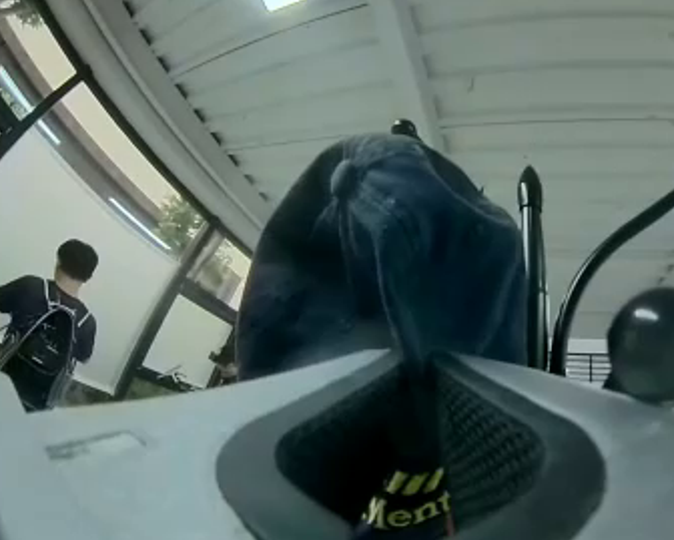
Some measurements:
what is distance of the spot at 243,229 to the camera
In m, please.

3.10 metres.

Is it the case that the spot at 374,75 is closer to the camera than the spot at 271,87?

Yes.

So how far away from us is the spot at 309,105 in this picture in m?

About 1.70 metres from the camera.

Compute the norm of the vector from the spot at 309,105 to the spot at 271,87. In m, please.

Around 0.27 metres, point to point.

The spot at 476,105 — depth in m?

Roughly 1.24 metres.

